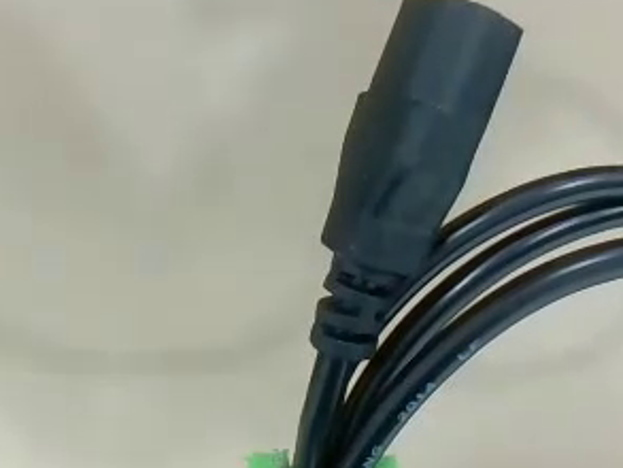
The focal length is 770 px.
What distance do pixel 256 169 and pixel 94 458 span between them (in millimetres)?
152

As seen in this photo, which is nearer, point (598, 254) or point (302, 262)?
point (598, 254)

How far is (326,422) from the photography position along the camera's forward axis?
126 millimetres

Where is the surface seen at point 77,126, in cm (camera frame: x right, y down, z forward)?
(-9.0, -4.3, 29.0)

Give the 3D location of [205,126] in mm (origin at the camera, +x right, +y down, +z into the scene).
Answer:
(-41, -41, 293)

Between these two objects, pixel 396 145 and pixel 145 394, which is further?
pixel 145 394

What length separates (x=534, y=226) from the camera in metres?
0.126

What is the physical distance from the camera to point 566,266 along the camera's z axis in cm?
12.2

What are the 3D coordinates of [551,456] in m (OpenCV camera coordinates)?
(0.115, 0.104, 0.345)

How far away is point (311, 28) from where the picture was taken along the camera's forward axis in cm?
28.5

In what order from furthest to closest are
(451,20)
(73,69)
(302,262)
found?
(302,262) > (73,69) > (451,20)

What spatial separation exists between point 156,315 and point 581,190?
221 mm

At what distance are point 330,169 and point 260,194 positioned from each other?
0.029m

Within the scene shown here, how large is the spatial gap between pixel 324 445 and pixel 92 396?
222mm

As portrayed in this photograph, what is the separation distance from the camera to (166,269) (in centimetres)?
30.9

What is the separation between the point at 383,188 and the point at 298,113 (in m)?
0.187

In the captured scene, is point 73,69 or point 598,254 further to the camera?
point 73,69

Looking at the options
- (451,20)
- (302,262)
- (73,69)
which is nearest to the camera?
(451,20)

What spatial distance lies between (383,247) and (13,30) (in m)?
0.222

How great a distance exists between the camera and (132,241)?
0.304 meters

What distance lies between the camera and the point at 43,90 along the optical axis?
0.285 metres

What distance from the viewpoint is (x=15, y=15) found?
27.6cm

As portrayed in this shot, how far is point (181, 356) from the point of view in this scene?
32.0 centimetres
